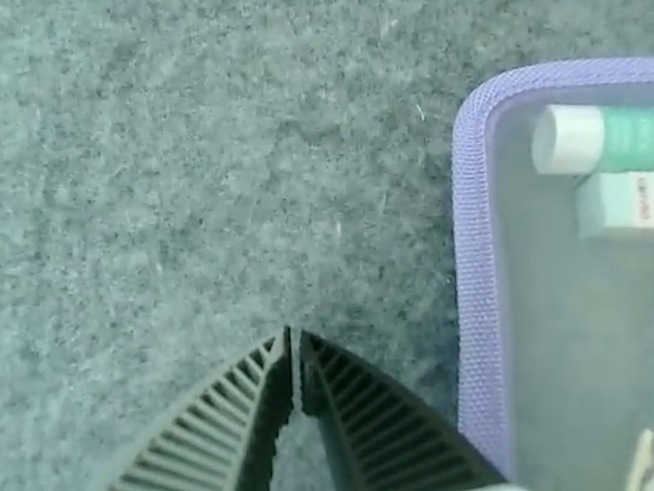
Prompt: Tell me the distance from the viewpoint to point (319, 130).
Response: 16.3 cm

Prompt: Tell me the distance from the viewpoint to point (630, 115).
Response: 15.8 cm

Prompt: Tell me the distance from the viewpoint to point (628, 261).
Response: 15.5 cm

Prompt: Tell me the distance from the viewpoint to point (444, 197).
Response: 16.3 cm

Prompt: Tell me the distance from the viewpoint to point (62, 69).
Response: 16.1 cm

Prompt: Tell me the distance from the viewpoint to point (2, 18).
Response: 16.3 cm

